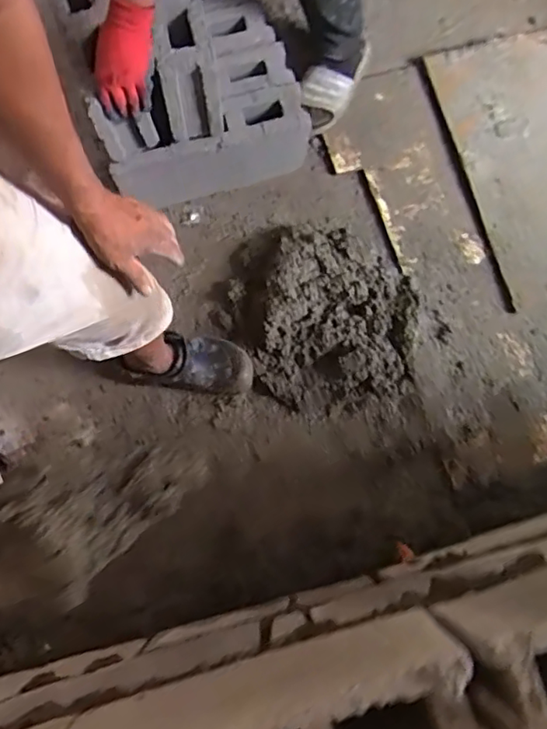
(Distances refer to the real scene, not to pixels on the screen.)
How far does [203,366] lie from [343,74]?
744 mm

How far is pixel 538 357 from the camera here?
4.111 ft

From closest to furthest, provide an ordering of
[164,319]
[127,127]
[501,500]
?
[164,319], [127,127], [501,500]

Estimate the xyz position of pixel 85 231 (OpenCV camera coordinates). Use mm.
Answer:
(-206, -146, 636)

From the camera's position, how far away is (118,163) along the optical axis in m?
1.07

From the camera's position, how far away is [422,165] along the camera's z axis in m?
1.31

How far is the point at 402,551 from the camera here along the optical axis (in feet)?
3.47

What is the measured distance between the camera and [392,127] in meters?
1.38

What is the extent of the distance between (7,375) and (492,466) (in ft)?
3.26

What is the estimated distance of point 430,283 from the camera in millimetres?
1286

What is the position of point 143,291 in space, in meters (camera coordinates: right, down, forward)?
(-0.160, -0.090, 0.716)

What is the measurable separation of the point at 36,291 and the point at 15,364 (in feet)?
2.09

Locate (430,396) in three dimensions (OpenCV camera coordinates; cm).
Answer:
(32.1, 6.6, 118.8)

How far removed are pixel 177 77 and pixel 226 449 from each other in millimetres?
679

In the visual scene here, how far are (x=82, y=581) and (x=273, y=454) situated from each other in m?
0.70

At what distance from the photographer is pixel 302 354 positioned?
47.12 inches

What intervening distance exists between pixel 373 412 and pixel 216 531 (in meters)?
0.39

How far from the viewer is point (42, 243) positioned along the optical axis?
2.033 feet

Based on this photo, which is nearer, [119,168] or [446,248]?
[119,168]

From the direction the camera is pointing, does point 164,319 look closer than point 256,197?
Yes

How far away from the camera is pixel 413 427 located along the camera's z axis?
1.18 meters

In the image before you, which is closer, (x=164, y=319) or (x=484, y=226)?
(x=164, y=319)

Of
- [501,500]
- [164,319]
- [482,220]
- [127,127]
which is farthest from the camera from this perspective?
[482,220]
